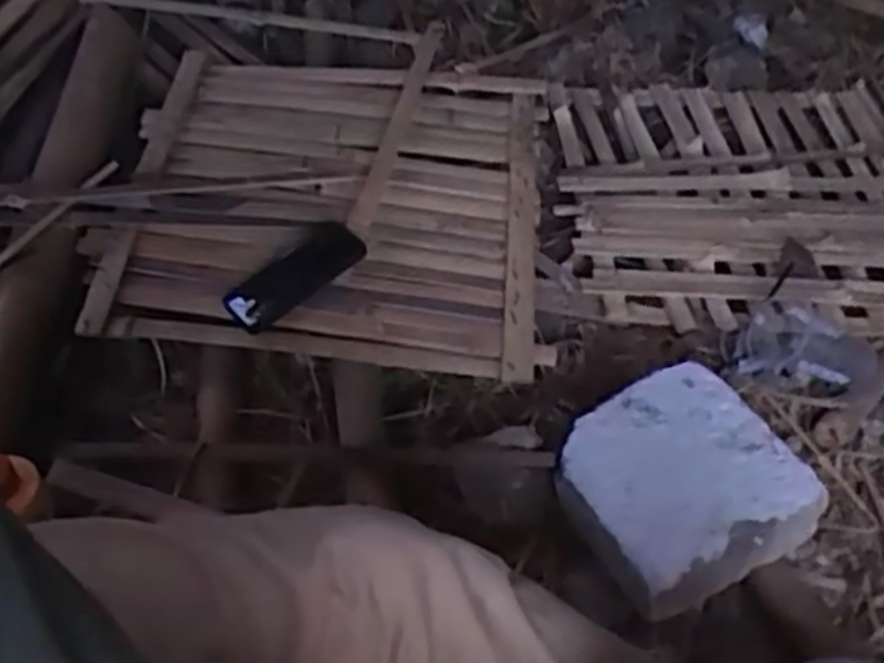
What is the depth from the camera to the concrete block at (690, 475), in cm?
90.4
